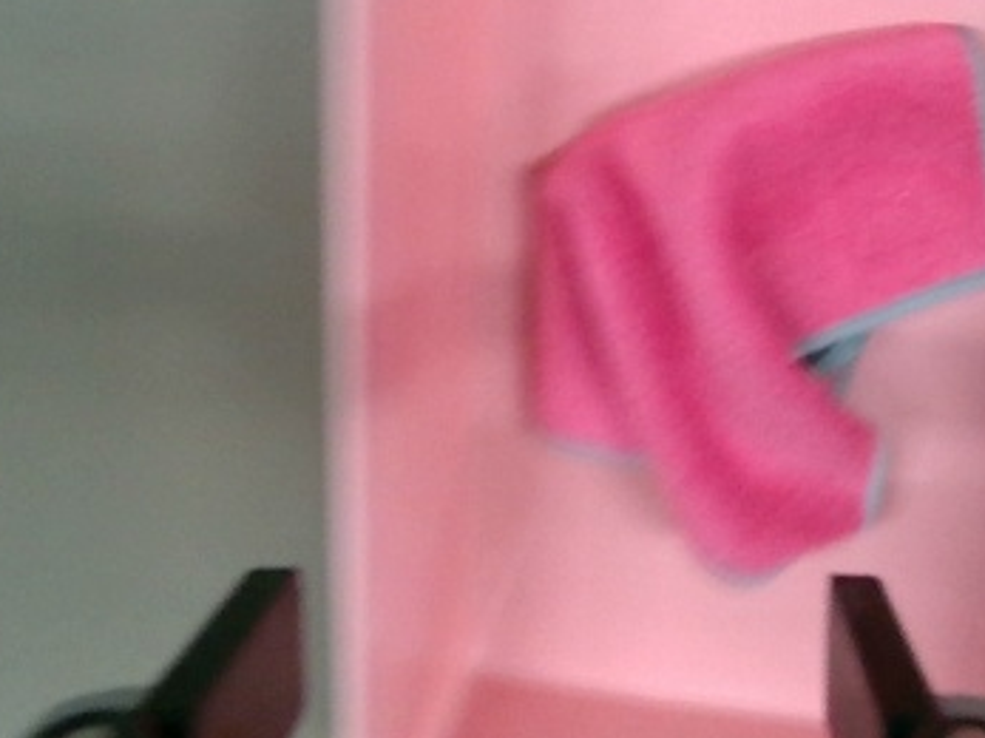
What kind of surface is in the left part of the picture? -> A plain greyish-green surface
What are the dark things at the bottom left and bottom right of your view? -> They are the two fingers of your gripper.
Where along the depth axis is the cloth near (767, 313), counting from the camera? -> 13.5 in
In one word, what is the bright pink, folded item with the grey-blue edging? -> Cloth
